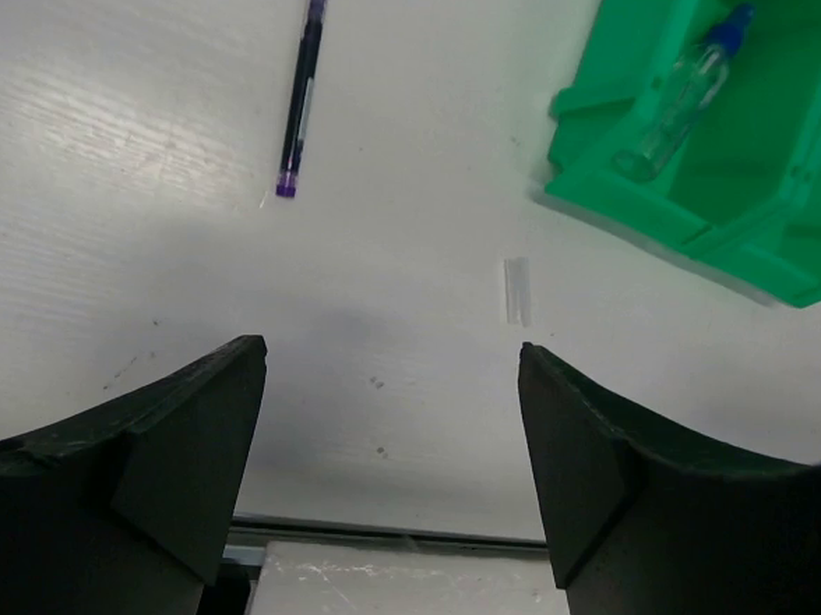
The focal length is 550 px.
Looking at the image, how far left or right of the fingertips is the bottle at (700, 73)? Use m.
0.182 m to the right.
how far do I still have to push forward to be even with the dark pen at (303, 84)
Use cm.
About 16.3 cm.
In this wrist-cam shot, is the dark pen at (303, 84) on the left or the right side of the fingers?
Left.
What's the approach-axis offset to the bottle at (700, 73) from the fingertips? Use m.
About 0.236 m.
